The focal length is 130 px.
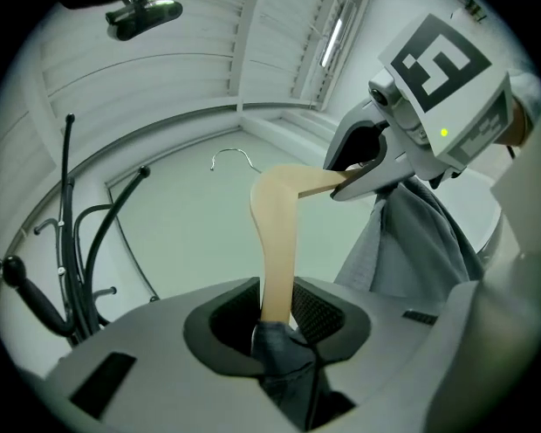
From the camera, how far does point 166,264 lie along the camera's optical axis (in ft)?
1.797

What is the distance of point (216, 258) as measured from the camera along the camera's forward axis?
63.5 cm

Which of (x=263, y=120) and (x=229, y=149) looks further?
(x=263, y=120)

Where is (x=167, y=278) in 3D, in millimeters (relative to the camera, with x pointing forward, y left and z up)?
(515, 502, -300)

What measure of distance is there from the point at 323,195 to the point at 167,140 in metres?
1.504

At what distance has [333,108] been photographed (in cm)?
298.8

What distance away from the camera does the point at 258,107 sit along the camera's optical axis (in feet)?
5.636

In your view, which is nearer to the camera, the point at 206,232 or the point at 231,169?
the point at 206,232

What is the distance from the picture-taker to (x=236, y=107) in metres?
1.394

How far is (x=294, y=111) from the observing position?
210.2 centimetres

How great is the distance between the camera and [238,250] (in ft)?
2.262

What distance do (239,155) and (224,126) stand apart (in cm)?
58.7

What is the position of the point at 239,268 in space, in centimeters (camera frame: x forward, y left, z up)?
(63.6, 15.8, -26.4)

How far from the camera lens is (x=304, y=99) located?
95.99 inches

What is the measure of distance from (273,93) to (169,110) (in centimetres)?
186.7

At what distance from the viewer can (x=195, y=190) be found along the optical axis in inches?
32.76

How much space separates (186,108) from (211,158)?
62.4cm

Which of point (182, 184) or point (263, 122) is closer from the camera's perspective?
point (182, 184)

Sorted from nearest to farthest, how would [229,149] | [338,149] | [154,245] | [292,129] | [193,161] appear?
[338,149], [154,245], [193,161], [229,149], [292,129]

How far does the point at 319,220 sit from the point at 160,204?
109.2 cm

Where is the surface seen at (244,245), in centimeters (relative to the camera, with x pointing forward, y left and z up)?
(71.0, 14.2, -16.1)

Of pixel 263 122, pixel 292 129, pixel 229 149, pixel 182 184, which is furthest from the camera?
pixel 292 129

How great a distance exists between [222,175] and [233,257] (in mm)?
646
